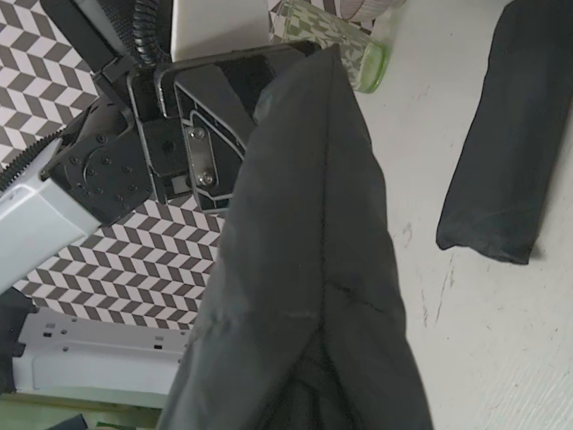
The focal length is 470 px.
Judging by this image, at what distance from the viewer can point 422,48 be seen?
516 mm

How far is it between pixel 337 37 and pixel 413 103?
133mm

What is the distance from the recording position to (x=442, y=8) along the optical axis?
0.500 meters

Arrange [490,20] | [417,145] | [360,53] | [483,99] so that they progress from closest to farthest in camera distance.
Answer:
[483,99]
[490,20]
[417,145]
[360,53]

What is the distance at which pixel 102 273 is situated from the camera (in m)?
0.747

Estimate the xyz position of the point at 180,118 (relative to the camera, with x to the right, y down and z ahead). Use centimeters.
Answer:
(-5.2, -4.4, 23.3)

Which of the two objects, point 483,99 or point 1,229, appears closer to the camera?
point 1,229

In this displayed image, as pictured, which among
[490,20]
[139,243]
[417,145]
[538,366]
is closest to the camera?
[538,366]

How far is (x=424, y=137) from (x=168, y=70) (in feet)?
1.017

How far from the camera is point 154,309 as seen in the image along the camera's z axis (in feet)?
2.596

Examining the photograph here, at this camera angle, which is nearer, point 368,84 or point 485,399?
point 485,399

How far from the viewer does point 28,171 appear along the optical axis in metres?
0.325

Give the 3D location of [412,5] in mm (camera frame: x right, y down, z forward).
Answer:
(140, -217, 558)

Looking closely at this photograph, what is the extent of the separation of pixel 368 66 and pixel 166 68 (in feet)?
1.330

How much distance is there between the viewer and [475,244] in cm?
34.9

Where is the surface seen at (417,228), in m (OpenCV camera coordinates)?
(0.121, 0.013, 0.448)

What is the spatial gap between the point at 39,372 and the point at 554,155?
1.438 ft

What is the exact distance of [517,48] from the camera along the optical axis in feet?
1.173

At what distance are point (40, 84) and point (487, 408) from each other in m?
0.612

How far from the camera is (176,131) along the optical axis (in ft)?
0.816

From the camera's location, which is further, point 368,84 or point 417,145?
point 368,84

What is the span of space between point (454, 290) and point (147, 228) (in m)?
0.497

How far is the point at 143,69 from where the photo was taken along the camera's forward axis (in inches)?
10.06
